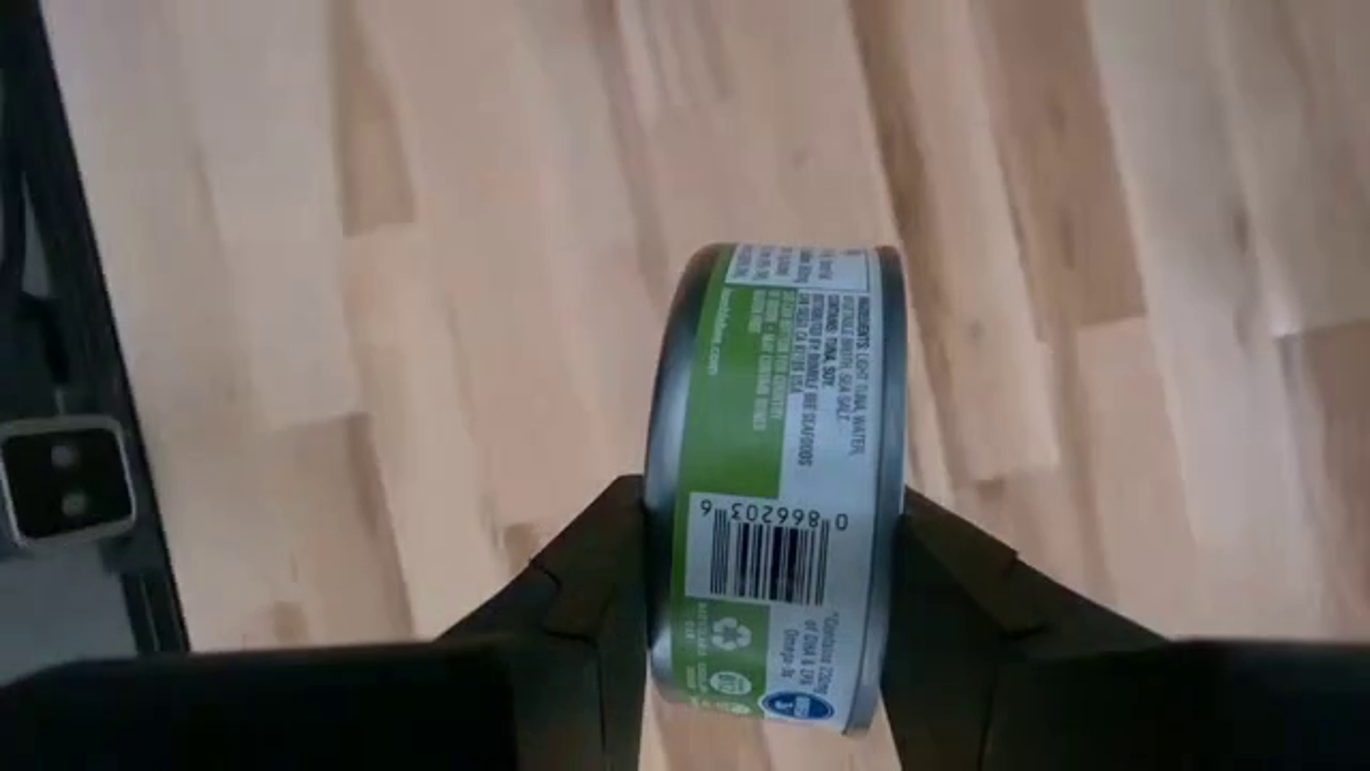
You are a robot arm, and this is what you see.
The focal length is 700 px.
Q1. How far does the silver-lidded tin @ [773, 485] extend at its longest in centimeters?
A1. Approximately 6.7 centimeters

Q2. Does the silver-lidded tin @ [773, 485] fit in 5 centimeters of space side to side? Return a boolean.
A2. True

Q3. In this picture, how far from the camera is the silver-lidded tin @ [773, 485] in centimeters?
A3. Approximately 8.7 centimeters

